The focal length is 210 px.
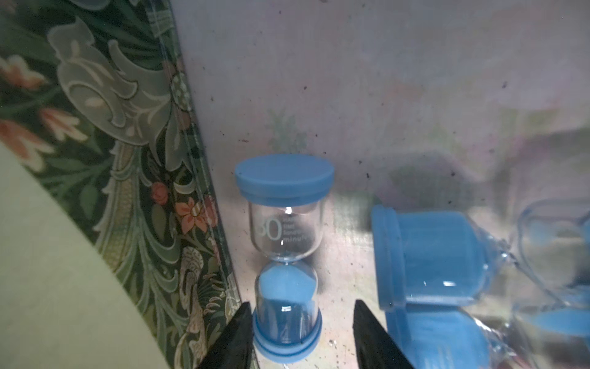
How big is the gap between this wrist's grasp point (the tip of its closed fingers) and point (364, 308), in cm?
2.9

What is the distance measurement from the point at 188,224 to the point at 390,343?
12.6 cm

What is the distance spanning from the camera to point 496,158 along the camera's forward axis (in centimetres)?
8.9

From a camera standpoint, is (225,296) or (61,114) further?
(225,296)

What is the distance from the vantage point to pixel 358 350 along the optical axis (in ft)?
0.29

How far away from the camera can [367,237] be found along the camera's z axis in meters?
0.12

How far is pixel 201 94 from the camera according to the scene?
0.12 meters

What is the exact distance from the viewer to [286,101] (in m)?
0.10

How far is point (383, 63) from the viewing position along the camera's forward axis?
0.289 feet

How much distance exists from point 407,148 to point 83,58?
0.463 ft

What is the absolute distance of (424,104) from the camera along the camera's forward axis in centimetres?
8.9

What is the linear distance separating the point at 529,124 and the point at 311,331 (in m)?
0.14

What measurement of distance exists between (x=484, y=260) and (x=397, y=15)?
0.312ft

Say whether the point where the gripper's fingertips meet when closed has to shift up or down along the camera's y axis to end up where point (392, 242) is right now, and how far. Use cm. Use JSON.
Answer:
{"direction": "up", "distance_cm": 3.1}

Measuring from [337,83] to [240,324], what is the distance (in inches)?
4.05

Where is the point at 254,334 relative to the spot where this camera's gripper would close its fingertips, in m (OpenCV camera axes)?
(-0.026, 0.031, 0.030)

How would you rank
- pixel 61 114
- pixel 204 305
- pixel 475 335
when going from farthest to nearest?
pixel 204 305 → pixel 475 335 → pixel 61 114

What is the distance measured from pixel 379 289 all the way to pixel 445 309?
0.05 meters

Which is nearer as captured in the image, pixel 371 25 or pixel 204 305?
pixel 371 25

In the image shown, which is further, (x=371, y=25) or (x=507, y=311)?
(x=507, y=311)

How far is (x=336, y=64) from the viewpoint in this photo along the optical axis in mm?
93

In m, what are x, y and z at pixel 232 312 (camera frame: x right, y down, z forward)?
(-0.053, 0.095, 0.171)

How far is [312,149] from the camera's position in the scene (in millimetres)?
109

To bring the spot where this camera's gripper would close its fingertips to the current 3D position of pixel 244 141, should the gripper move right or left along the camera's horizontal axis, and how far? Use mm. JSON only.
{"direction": "left", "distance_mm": 30}

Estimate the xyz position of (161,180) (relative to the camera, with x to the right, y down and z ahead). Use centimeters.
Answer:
(-7.6, -0.4, 11.7)

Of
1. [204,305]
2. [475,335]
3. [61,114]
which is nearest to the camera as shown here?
[61,114]

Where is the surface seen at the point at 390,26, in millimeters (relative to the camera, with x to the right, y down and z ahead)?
(38, -61, 83)
